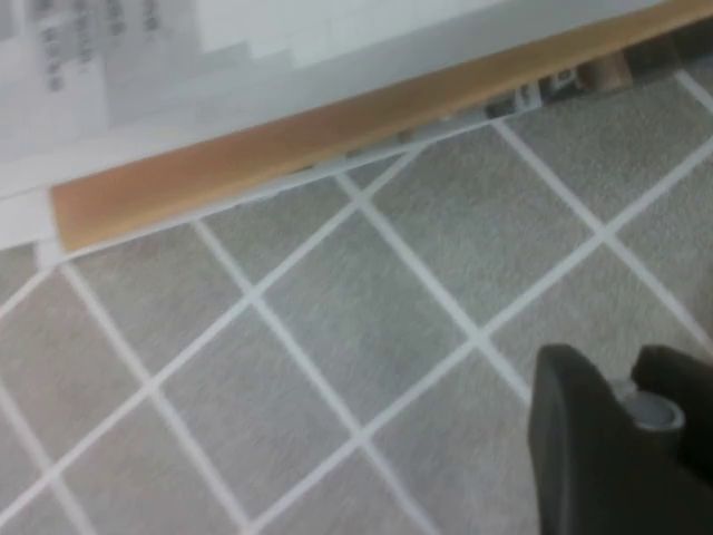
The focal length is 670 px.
(1) the depth at the spot at [295, 388], in cm? Roughly is fine.
Solution: It's roughly 18 cm from the lens.
(2) How far does the spot at [85, 252] sit from the spot at [155, 392], in cm? Roughly is fine.
Solution: My estimate is 5 cm.
(3) For this image, determine the depth of the spot at [85, 252]. Give it in cm. Roughly is fine.
Solution: About 20 cm.
